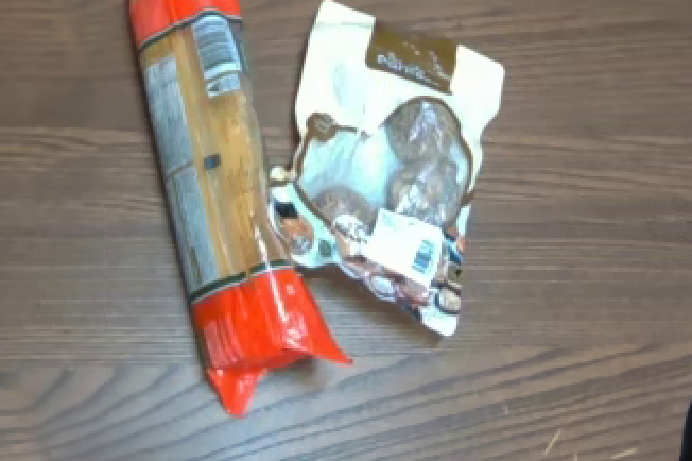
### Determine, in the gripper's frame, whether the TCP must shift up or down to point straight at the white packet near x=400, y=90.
Down

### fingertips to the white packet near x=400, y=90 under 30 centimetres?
No

